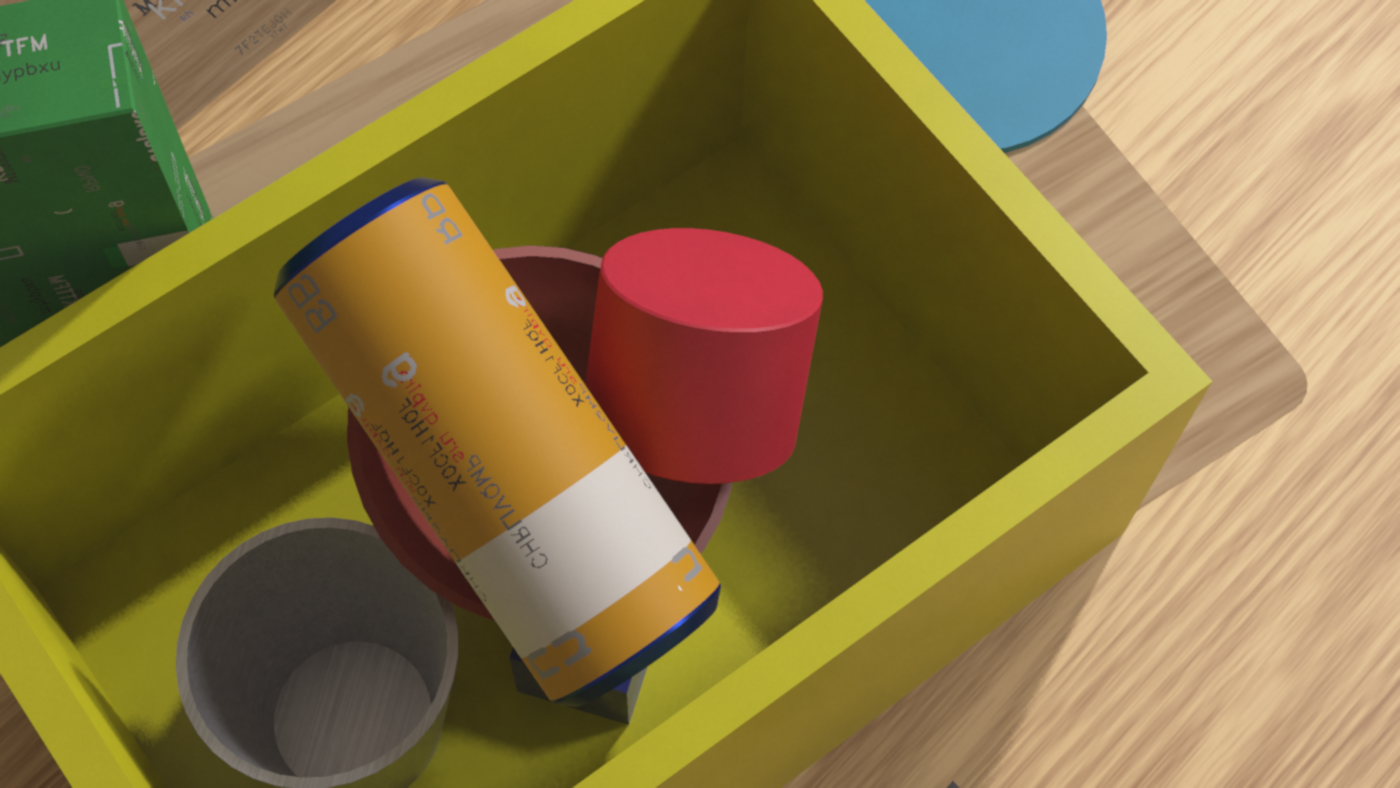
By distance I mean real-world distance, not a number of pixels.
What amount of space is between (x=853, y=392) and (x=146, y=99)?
252 millimetres

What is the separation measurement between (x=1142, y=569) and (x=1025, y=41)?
7.74 inches

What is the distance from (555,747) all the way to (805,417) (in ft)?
0.442

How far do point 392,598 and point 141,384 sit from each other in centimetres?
9.5

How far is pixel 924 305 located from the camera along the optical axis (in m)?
0.674

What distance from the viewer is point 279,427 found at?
67.9 cm

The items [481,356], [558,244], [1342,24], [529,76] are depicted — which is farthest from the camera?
[1342,24]

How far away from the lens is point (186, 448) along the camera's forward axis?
0.650 meters

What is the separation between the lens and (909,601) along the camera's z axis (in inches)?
21.24

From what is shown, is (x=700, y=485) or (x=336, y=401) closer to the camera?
(x=700, y=485)

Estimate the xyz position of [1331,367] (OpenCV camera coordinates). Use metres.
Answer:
(0.210, -0.009, 0.701)

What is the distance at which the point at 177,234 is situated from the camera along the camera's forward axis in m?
0.583

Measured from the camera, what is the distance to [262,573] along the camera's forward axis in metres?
0.599

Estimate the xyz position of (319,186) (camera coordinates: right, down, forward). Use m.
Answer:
(-0.106, -0.058, 0.585)

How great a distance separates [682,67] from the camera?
660 millimetres

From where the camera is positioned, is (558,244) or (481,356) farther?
(558,244)

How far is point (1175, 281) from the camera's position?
712 millimetres
